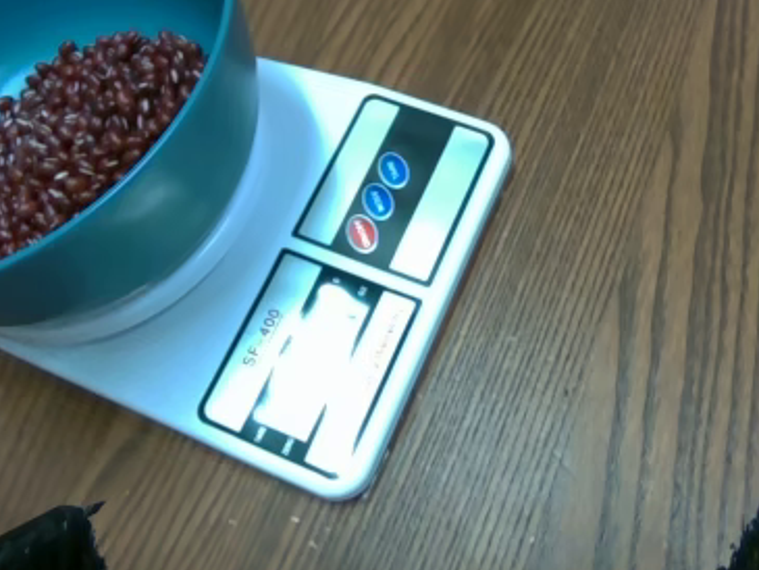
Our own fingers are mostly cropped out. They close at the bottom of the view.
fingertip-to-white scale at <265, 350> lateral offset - 5.7 cm to the left
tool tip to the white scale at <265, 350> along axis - 13.4 cm
